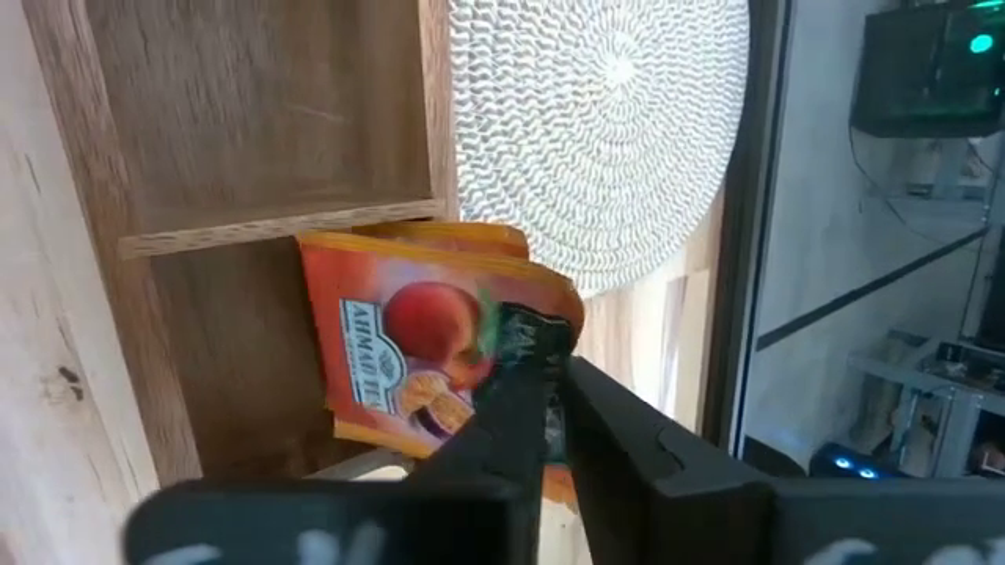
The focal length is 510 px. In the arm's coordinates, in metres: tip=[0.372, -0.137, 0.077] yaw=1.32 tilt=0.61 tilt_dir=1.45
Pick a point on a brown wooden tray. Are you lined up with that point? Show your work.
Brown wooden tray: at (236, 142)
Spot straight below the gripper: (393, 282)
Error right in the image ≈ -0.043 m
Error up in the image ≈ 0.048 m
Image right, in the arm's axes = (cos(yaw), sin(yaw)) = (cos(1.32), sin(1.32)) = (0.248, 0.969)
Image up, in the arm's axes = (-sin(yaw), cos(yaw)) = (-0.969, 0.248)
Move = error right × image right + error up × image up = -0.043 × (0.248, 0.969) + 0.048 × (-0.969, 0.248) = (-0.057, -0.030) m
Goal = tip + move = (0.372, -0.137) + (-0.057, -0.030) = (0.315, -0.167) m
Distance to move = √((-0.057)² + (-0.030)²) = 0.064 m
Lined up (within 0.02 m)? 0.064 ≥ 0.02, so no
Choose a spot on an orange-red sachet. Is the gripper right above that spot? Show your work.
Orange-red sachet: at (418, 349)
Spot straight below the gripper: (393, 282)
Error right in the image ≈ -0.017 m (measured in the arm's xy plane; from this camera angle, the point appears right of the landing spot)
Error up in the image ≈ 0.000 m
Image right, in the arm's axes = (cos(yaw), sin(yaw)) = (cos(1.32), sin(1.32)) = (0.248, 0.969)
Image up, in the arm's axes = (-sin(yaw), cos(yaw)) = (-0.969, 0.248)
Move = error right × image right + error up × image up = -0.017 × (0.248, 0.969) + 0.000 × (-0.969, 0.248) = (-0.004, -0.016) m
Goal = tip + move = (0.372, -0.137) + (-0.004, -0.016) = (0.368, -0.153) m
Distance to move = √((-0.004)² + (-0.016)²) = 0.016 m
Lined up (within 0.02 m)? 0.016 < 0.02, so yes
